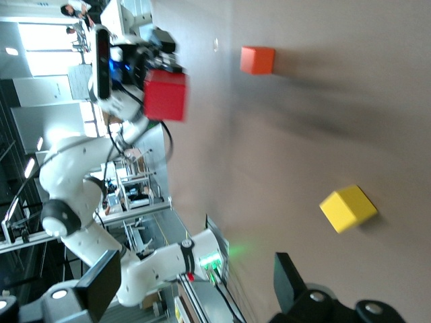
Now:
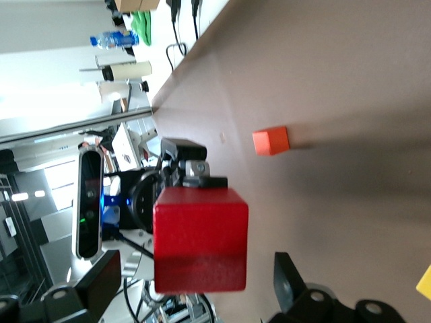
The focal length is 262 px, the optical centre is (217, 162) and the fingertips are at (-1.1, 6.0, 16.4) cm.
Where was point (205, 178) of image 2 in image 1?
[173, 67]
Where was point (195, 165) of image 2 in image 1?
[170, 55]
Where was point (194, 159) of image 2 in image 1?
[167, 52]
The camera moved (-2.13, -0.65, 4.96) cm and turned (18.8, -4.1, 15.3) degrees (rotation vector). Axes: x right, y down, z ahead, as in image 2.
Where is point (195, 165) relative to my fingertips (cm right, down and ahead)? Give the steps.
Same point in image 1: (170, 55)
Lens distortion: small
Without the rotation = (170, 55) rotated by (-18.8, 4.1, -15.3) degrees = (178, 158)
Disparity in x = 178 − 195 = -17 px
Pixels from centre = 178 − 217 = -39 px
Depth = (focal length × move right − pixels from centre × move ahead) ÷ disparity = (262 × (-2.13) − (-39) × 4.96) ÷ (-17) = (-558.06 − (-193.44)) ÷ (-17) = -364.62 ÷ (-17) = 21.4 cm
Right of the camera = (x − centre x) × depth ÷ focal length = (195 − 217) × 21.4 ÷ 262 = -1.8 cm
Down from the camera = (y − centre y) × depth ÷ focal length = (165 − 162) × 21.4 ÷ 262 = 0.2 cm
Offset = (right, down, depth) − fingertips = (-1.8, 0.2, 21.4) − (-1.1, 6.0, 16.4) = (-0.7, -5.8, 5.0) cm
Between the fingers? no
